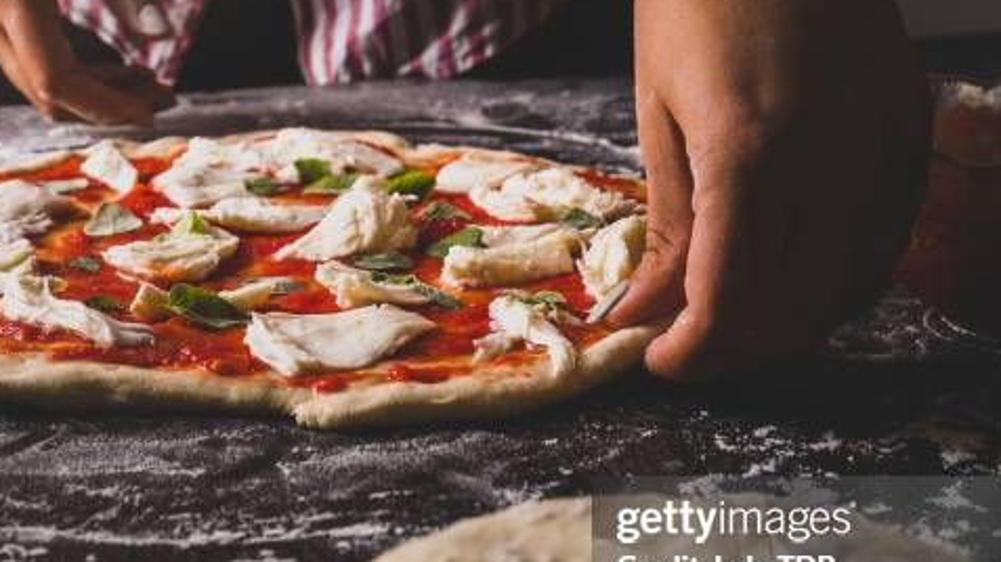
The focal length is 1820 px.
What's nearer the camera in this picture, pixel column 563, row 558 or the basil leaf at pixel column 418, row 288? pixel column 563, row 558
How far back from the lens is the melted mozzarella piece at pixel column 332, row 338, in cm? 62.5 cm
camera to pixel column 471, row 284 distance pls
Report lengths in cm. 67.6 cm
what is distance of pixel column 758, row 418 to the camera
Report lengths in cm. 59.1 cm
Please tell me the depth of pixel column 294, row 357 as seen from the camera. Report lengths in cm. 60.8 cm
